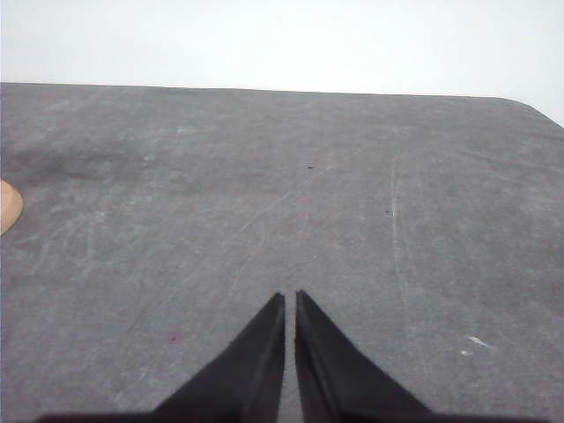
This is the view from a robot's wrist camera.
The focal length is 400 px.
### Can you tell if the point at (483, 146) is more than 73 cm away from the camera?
no

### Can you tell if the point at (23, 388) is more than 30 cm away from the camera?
no

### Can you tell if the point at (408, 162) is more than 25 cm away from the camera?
yes

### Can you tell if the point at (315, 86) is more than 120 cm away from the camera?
no

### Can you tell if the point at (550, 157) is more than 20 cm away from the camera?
yes

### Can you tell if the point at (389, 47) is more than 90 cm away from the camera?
no

